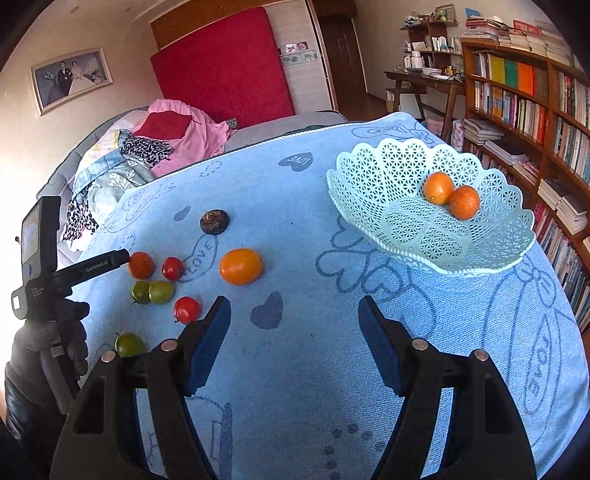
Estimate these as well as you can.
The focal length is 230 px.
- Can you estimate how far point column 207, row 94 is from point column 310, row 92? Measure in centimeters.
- about 147 centimetres
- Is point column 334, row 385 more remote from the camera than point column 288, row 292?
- nope
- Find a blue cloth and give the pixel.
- column 302, row 236
